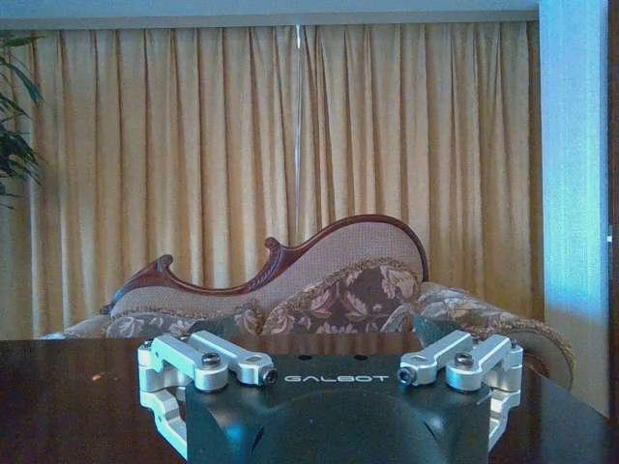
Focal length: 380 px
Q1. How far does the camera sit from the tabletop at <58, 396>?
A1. 533 mm

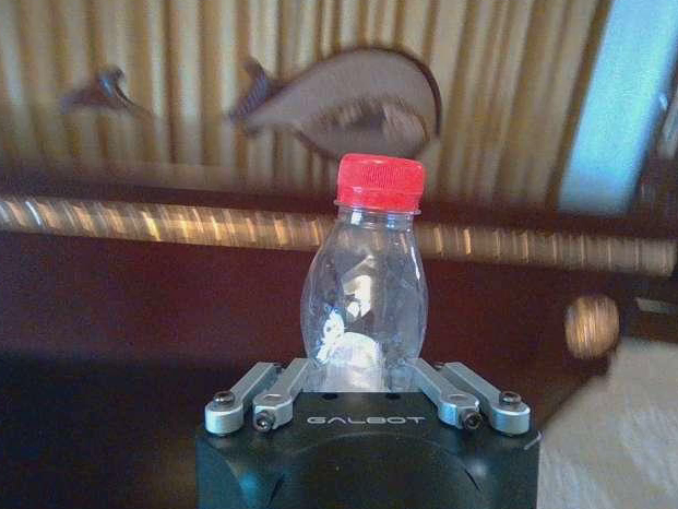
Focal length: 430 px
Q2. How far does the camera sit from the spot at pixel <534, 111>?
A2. 2396 mm

